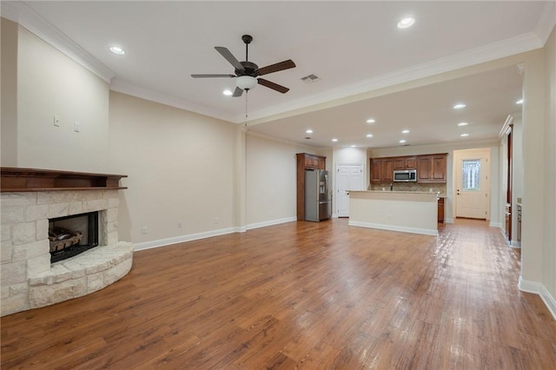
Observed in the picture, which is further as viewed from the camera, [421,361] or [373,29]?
[373,29]

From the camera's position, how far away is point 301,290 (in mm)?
2729

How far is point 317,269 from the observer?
339 cm

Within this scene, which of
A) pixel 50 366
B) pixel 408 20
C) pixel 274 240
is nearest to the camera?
pixel 50 366

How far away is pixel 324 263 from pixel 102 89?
441cm

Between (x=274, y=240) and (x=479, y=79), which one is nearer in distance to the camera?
(x=479, y=79)

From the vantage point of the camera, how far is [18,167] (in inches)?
96.1

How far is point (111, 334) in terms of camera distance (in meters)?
1.92

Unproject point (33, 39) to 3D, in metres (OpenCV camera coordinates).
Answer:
(-2.72, -1.62, 2.58)

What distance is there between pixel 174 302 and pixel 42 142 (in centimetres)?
240

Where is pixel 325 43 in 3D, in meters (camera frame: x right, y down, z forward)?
(0.58, -1.74, 2.85)

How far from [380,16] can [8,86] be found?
3889 millimetres

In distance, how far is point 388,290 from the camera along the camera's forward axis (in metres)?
2.73

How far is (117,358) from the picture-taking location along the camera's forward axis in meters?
1.66

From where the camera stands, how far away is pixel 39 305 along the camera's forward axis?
234cm

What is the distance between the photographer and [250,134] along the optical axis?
651cm

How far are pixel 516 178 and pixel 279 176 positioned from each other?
18.1 ft

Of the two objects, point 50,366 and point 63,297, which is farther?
point 63,297

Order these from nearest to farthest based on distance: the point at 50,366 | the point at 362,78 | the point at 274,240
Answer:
the point at 50,366 → the point at 362,78 → the point at 274,240

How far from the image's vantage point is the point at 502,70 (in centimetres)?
293

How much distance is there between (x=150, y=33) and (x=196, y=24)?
1.97ft

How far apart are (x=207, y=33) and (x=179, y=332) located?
3099 mm

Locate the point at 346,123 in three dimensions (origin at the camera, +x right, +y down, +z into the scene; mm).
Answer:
(1630, -1464, 5535)
